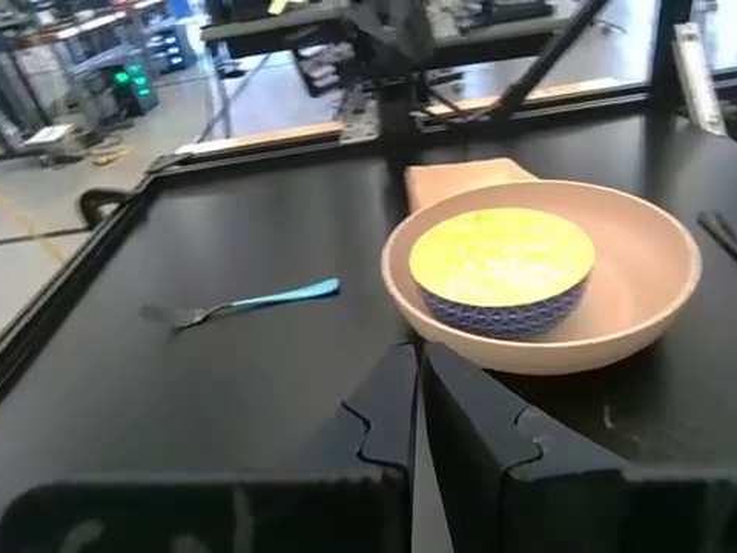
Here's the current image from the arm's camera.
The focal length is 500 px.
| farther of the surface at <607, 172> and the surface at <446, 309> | surface at <607, 172> |
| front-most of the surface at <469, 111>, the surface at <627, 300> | surface at <627, 300> |
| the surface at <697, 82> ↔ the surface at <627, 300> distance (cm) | 40 |
